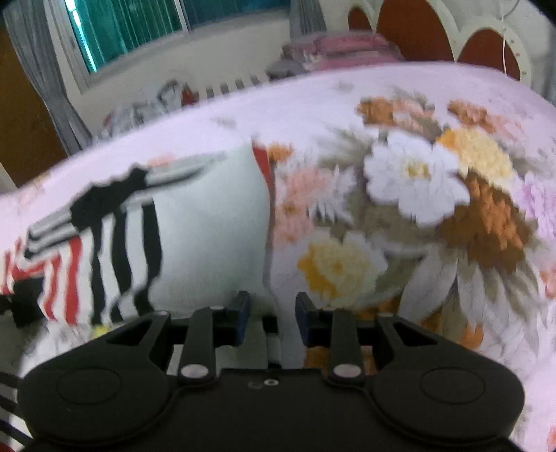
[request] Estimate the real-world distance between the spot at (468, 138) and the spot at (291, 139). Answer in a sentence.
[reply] The distance is about 25.2 cm.
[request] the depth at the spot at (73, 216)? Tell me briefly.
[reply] 31.3 cm from the camera.
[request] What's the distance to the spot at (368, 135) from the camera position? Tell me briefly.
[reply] Estimated at 29.9 cm.
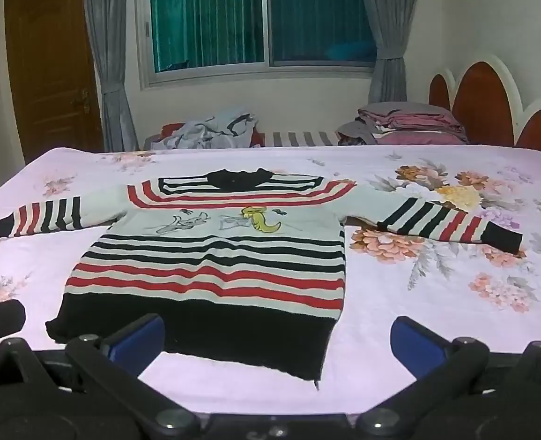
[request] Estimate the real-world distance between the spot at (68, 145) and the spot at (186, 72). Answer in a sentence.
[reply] The distance is about 109.2 cm.
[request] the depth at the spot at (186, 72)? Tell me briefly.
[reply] 224.5 cm from the camera.
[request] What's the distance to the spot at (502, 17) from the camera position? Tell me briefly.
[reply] Estimated at 129.3 cm.
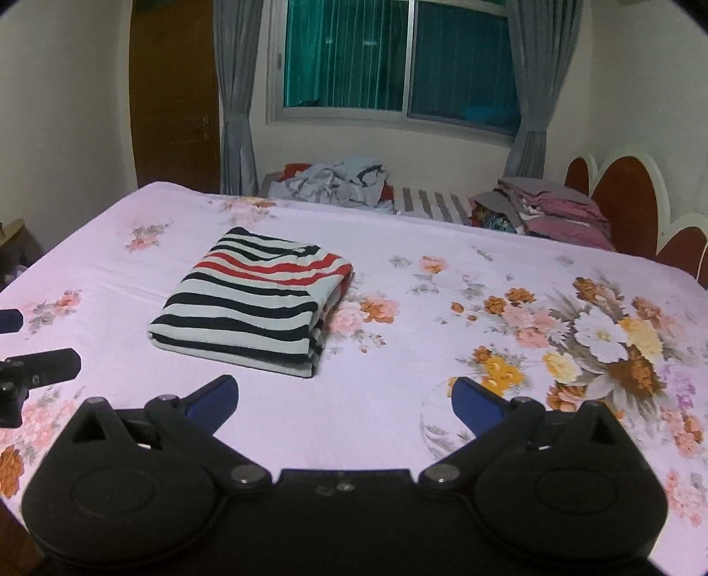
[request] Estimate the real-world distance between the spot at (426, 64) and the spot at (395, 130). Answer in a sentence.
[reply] The distance is about 51.8 cm.
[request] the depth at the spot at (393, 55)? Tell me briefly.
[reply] 164.4 cm from the camera.
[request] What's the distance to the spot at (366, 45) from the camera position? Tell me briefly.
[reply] Estimated at 162.5 cm.
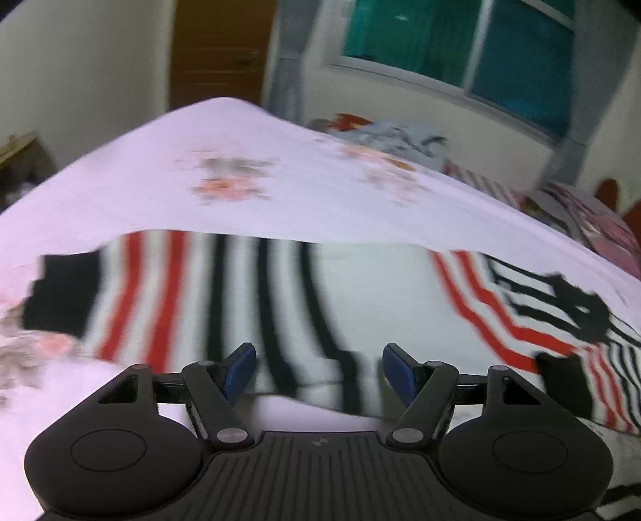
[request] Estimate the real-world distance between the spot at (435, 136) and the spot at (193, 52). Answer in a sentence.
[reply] The distance is about 172.9 cm.
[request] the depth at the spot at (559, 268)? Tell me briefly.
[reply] 37.0 cm from the camera.
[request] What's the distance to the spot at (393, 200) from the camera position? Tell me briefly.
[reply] Estimated at 38.2 cm.
